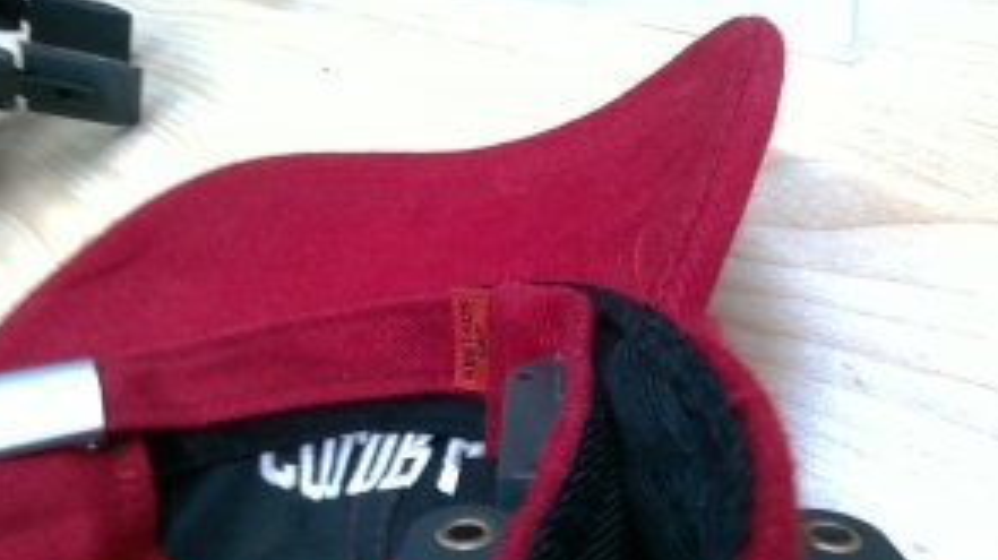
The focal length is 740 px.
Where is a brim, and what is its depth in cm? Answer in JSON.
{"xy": [677, 140], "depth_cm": 17.5}
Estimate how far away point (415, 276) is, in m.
0.196
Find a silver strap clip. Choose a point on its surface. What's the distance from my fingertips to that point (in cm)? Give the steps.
Where the fingertips would meet: at (603, 436), depth ≈ 11.2 cm
Silver strap clip: at (35, 405), depth ≈ 16.6 cm
Forward = object depth - fingertip depth = 16.6 - 11.2 = 5.4 cm
Right of the fingertips ≈ -12.4 cm
Down from the fingertips ≈ -0.4 cm
Distance = sqrt(forward^2 + right^2 + down^2) = sqrt(5.4^2 + (-12.4)^2 + (-0.4)^2) = 13.5 cm
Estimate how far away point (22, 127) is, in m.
0.334
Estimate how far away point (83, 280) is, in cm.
23.0
